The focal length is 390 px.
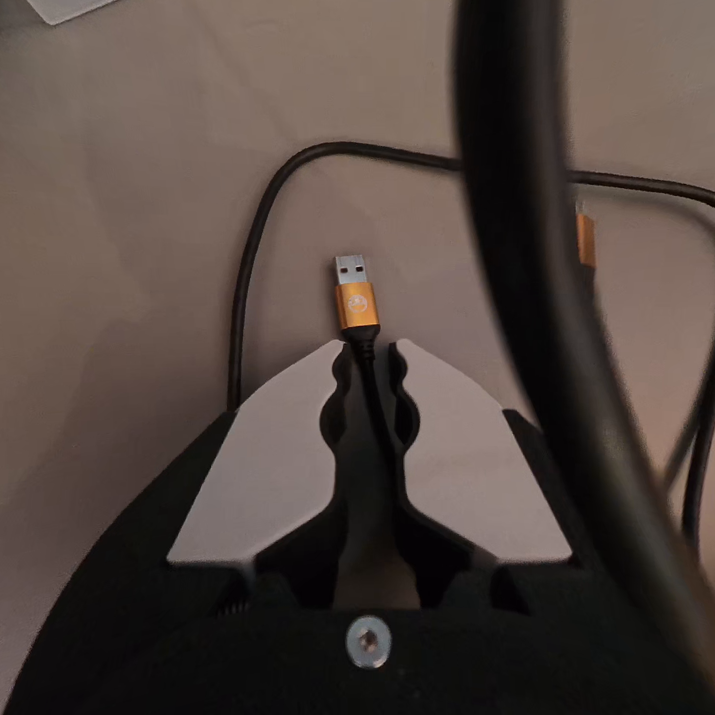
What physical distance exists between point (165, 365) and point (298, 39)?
0.522ft

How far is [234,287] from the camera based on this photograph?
157 mm

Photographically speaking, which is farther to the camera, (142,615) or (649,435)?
(649,435)

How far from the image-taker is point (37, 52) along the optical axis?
0.19 meters

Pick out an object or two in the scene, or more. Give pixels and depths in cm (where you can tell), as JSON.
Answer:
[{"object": "thick black cord", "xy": [529, 256]}, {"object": "thinner usb cable", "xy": [257, 225]}, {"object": "orange usb plug", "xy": [356, 301], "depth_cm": 14.5}]

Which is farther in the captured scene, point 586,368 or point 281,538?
point 281,538

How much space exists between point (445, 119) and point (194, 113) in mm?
110

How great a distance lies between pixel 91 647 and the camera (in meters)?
0.05

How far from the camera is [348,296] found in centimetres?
14.6

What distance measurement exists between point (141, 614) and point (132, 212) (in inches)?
6.24

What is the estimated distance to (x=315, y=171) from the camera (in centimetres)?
16.8

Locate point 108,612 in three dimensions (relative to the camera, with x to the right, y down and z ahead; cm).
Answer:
(-3.6, 3.7, 5.8)

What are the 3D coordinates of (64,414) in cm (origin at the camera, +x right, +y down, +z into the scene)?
(-10.6, 2.1, 14.8)

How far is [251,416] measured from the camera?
0.10m

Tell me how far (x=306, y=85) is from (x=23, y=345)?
0.518 ft

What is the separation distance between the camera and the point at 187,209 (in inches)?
6.55

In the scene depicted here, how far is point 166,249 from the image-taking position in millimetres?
162
